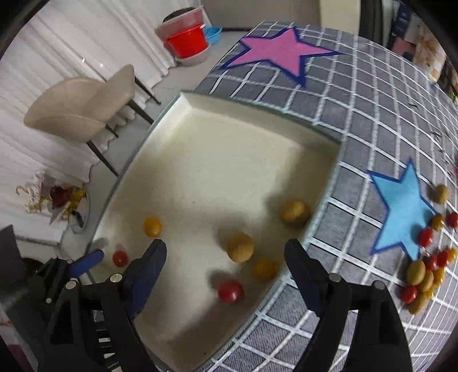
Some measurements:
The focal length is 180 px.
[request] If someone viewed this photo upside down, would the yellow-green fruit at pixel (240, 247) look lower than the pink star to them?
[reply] no
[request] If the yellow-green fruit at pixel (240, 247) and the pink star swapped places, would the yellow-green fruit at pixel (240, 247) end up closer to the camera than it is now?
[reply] no
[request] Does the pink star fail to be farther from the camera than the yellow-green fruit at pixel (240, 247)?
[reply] no
